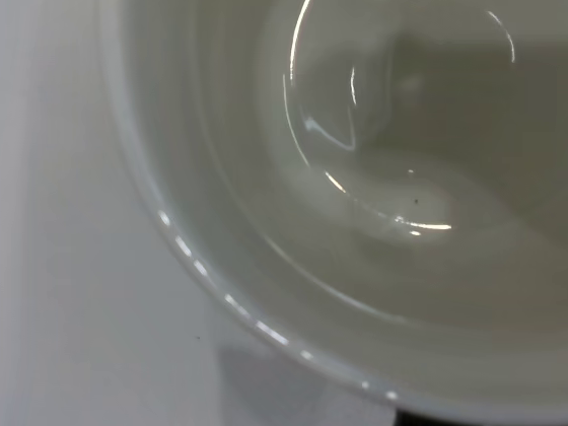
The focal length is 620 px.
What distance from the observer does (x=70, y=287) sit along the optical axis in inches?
7.86

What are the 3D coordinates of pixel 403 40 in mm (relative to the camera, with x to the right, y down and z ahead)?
(32, -47, 168)

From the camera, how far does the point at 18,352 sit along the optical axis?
20.6 cm

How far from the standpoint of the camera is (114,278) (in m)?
0.196

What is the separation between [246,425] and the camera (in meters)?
0.194

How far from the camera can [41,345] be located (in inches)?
8.04

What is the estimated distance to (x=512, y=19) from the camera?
0.537ft

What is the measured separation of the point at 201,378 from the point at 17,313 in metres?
0.064

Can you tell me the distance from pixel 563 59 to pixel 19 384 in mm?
192

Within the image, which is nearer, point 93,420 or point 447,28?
point 447,28

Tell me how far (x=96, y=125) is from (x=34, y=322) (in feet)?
0.221

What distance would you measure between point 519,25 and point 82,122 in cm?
12.8

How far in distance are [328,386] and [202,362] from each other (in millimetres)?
40

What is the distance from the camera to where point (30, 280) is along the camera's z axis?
0.202m

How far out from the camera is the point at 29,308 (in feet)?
0.668

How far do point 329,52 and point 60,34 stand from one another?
8.1 cm

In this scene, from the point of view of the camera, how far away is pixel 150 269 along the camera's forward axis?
193 mm

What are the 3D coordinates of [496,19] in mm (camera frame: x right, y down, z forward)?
(56, -51, 164)

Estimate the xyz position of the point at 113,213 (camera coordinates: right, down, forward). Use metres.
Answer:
(-0.052, 0.000, 0.194)

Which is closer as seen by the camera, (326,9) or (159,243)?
(326,9)

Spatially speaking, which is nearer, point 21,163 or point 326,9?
point 326,9
